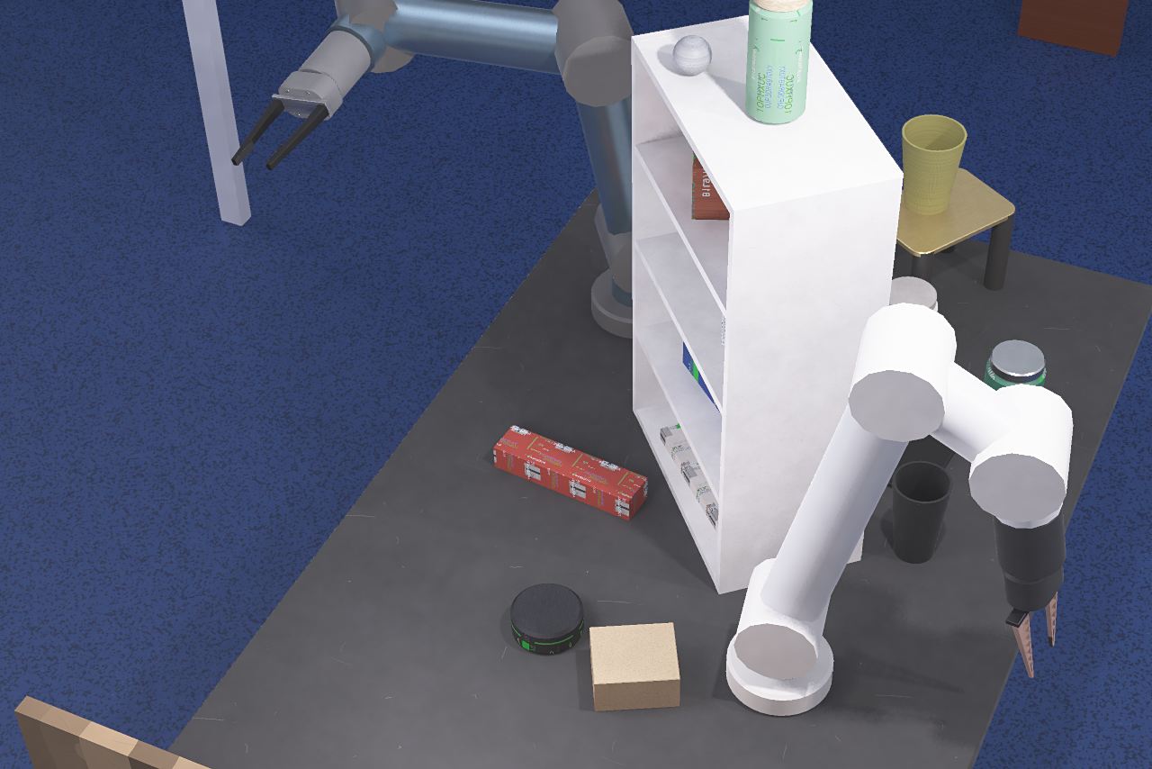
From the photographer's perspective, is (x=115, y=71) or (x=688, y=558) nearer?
(x=688, y=558)

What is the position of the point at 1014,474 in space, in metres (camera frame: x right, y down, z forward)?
(0.417, 0.085, 1.890)

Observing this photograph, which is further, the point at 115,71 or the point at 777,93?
the point at 115,71

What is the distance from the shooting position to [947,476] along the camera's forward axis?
91.84 inches

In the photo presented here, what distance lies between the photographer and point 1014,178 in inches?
167.61

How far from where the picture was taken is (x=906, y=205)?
2.684m

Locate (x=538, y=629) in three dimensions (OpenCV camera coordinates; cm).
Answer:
(-4.3, 28.1, 227.4)

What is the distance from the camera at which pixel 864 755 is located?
217.6 centimetres

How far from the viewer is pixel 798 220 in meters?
2.003

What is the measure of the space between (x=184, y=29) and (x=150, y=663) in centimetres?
197.4

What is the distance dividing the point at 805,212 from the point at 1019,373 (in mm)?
582

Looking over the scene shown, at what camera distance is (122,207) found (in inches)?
167.39

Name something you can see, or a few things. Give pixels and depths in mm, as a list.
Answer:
- can (547, 619): 2286 mm
- box (571, 472): 2461 mm

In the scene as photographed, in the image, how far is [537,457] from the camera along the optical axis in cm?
248.1

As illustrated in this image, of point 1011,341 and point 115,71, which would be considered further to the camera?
point 115,71

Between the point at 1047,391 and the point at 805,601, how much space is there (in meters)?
0.358

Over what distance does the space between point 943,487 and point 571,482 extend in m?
0.454

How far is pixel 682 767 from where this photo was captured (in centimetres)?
217.0
